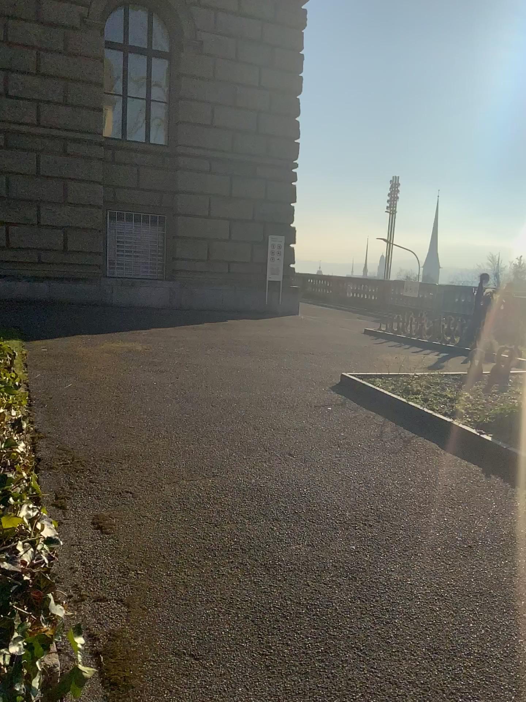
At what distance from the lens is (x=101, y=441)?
3992 mm

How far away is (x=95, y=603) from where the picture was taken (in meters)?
2.29

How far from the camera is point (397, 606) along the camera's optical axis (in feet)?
7.83

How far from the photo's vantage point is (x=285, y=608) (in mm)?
2318

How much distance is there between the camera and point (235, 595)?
7.82 feet

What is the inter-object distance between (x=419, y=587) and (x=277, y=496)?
1020mm

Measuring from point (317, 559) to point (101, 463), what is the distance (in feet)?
5.15

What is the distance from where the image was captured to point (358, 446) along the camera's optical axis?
430cm

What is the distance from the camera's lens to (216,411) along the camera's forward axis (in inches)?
194

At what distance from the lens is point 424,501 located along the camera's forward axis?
3426mm

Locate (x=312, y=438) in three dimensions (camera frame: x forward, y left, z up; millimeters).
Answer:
(4430, -384, -726)

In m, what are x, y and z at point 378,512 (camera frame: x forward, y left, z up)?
(3.23, -0.65, -0.94)

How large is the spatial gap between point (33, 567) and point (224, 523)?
2.14 meters

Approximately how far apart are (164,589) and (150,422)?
2199mm

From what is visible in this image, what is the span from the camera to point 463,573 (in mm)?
2676

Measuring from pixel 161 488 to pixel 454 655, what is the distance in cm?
178

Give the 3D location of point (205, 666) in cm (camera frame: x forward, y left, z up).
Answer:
(201, 19, -111)
